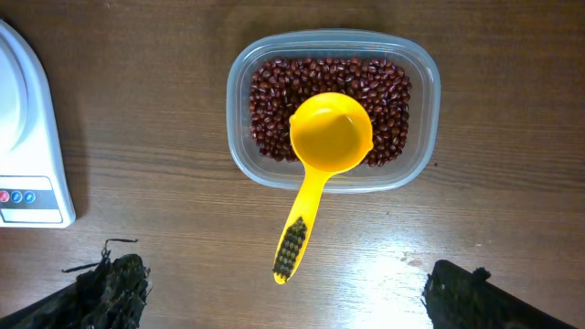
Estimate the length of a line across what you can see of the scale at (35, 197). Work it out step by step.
Real size: about 17.7 cm
Opposite edges: (37, 58), (37, 227)
Size in pixels = 227 - 58 = 169 px
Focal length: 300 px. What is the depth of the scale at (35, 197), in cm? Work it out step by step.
Distance from the camera = focal length * real size / size in pixels = 300 * 17.7 / 169 = 31.4 cm
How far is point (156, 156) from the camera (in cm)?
31.5
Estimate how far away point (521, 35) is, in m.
0.28
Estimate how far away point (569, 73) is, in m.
0.28
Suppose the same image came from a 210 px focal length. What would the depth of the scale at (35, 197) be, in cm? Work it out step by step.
Distance from the camera = focal length * real size / size in pixels = 210 * 17.7 / 169 = 22.0 cm
